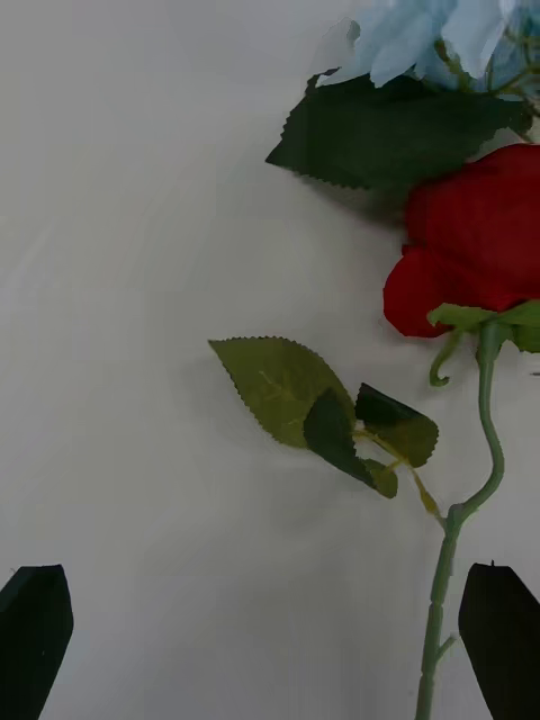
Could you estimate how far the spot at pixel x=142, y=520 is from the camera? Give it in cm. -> 18.6 cm
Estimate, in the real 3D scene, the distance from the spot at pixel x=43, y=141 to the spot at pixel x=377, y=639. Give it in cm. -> 26.9 cm
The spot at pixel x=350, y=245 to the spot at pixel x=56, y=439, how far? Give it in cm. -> 15.4 cm
